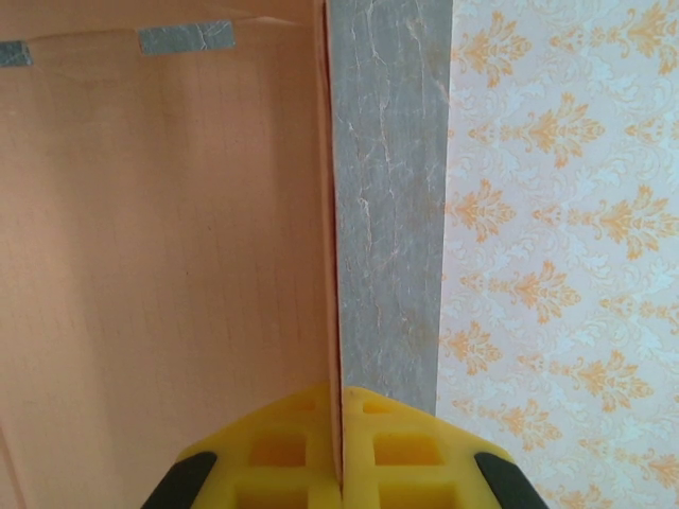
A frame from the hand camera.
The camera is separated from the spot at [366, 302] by 11.8in.
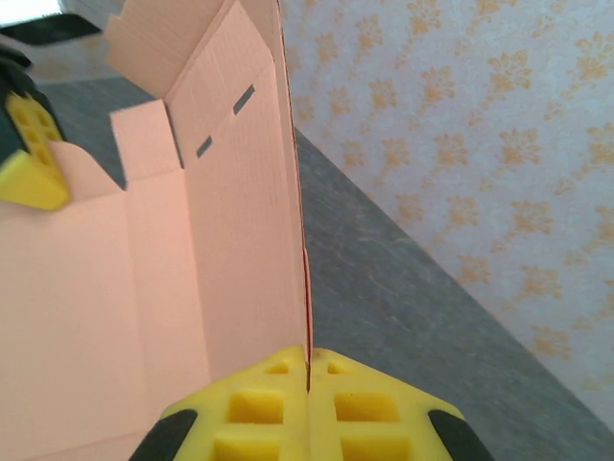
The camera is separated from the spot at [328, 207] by 24.7in.
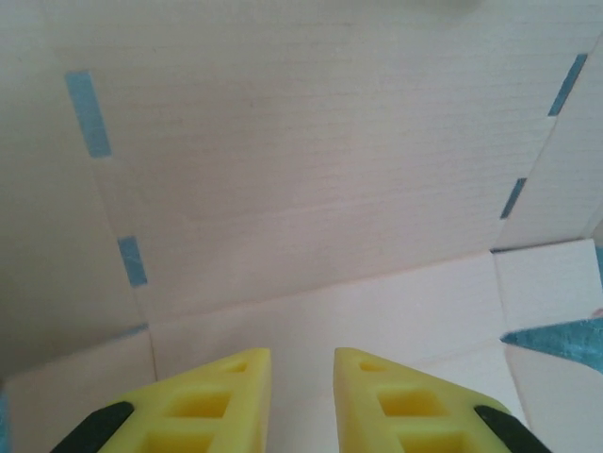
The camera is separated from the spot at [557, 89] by 4.8in.
